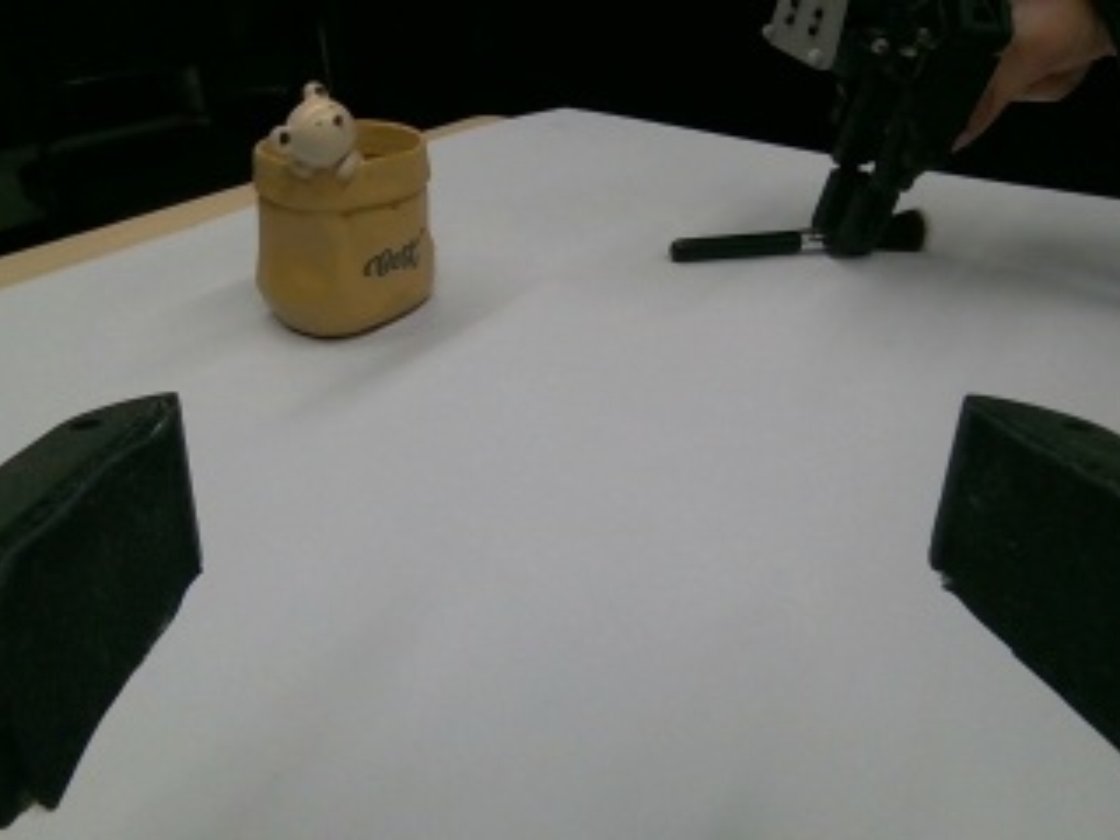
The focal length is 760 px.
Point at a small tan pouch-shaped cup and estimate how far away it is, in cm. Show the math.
Pixel: (344, 278)
Edge pixels: (259, 230), (427, 225)
Span in the image = √((427 - 259)² + (230 - 225)²) = 168 px
Real span ≈ 7.4 cm
Distance from the camera = focal length · real span / span in the image = 760 · 7.4 / 168 = 33.5 cm
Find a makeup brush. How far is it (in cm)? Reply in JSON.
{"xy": [904, 236], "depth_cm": 43.3}
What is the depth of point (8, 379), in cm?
31.6
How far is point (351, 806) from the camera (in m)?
0.166
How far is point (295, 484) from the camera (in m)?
0.260
